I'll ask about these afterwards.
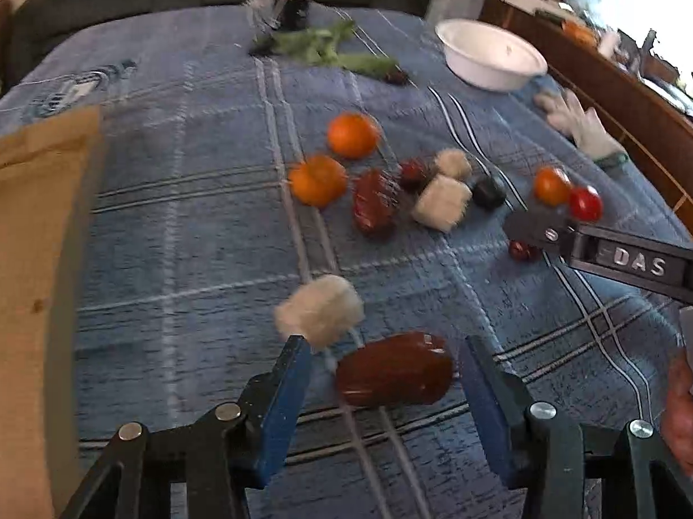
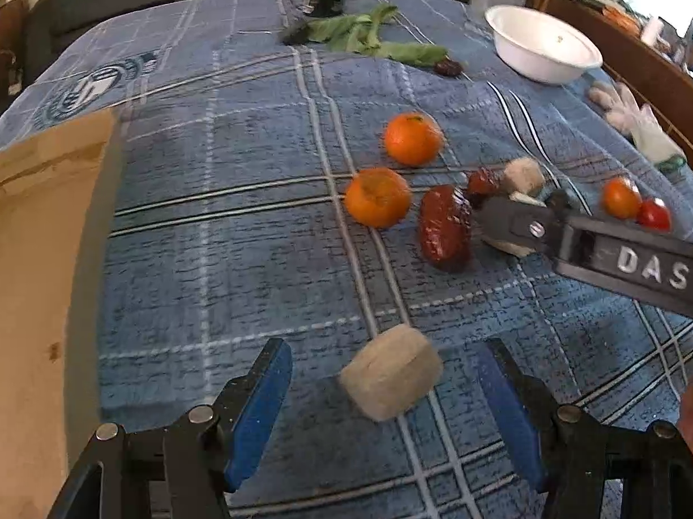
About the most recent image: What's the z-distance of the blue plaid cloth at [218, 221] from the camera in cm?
16.6 cm
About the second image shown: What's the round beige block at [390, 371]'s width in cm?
3.5 cm
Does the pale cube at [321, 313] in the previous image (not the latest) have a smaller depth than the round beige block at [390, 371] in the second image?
no
